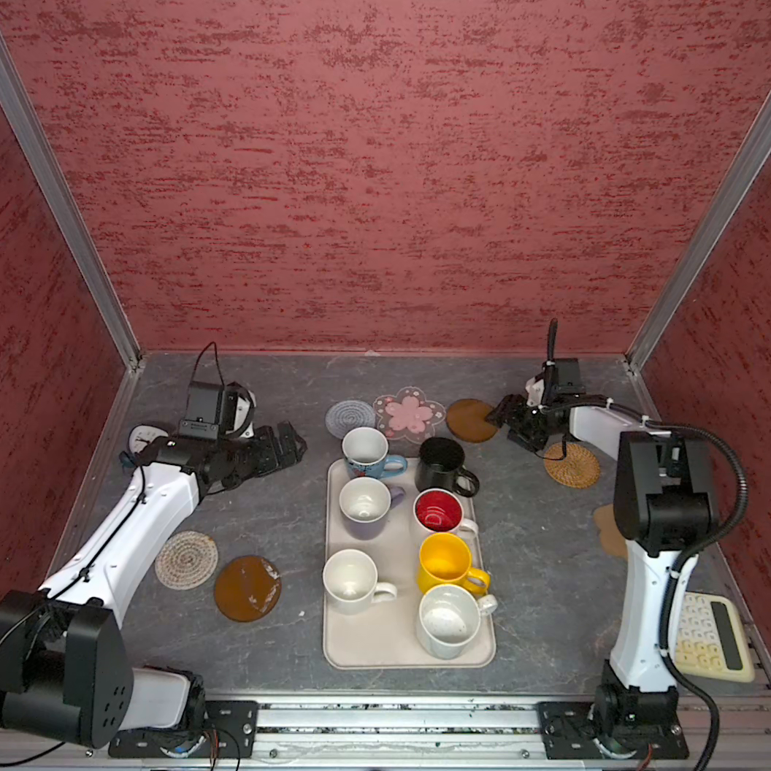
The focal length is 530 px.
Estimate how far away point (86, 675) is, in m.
0.414
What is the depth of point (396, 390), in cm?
117.1
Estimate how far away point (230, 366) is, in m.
1.222
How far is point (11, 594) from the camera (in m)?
0.432
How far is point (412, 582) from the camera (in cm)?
89.2
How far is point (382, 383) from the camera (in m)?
1.189
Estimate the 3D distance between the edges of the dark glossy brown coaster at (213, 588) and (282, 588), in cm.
11.8
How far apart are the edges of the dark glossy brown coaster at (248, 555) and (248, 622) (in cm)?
10.9
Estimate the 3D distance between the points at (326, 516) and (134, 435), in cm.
41.5
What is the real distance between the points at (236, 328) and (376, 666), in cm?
77.4
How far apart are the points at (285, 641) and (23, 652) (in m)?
0.484
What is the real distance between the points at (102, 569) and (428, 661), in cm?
54.5
